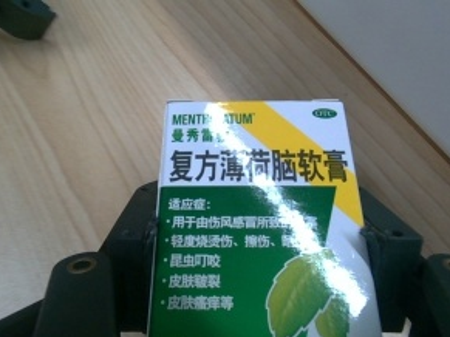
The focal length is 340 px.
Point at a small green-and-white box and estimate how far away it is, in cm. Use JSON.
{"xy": [262, 232], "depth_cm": 7.0}
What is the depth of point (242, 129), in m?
0.080
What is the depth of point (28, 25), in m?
0.144
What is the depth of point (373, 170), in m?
0.128
